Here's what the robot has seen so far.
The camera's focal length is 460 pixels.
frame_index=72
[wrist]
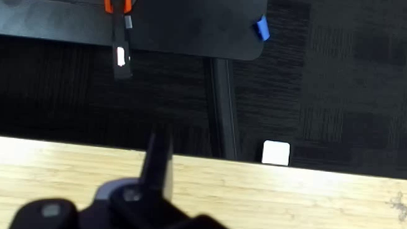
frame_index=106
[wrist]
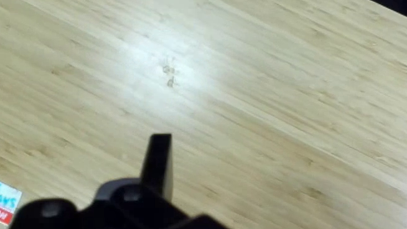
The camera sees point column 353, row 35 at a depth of 43 cm.
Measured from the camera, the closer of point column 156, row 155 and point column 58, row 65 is point column 156, row 155.
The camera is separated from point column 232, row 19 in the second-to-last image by 53 cm.
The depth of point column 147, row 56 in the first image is 123 cm.
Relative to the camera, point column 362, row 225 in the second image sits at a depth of 43 cm.
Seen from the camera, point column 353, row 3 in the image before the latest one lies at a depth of 134 cm.
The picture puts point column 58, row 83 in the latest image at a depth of 47 cm.
